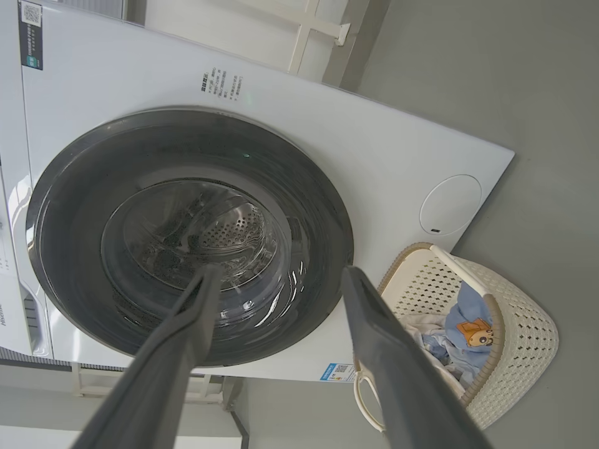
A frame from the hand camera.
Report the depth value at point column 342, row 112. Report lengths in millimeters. approximately 400 millimeters
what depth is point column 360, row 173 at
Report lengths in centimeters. approximately 45.0 centimeters
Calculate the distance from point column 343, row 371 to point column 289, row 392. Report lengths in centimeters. approximately 52.1 centimeters
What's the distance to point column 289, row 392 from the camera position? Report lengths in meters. approximately 1.111 meters
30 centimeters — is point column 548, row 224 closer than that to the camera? no
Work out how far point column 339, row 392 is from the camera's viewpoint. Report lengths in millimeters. approximately 830 millimeters
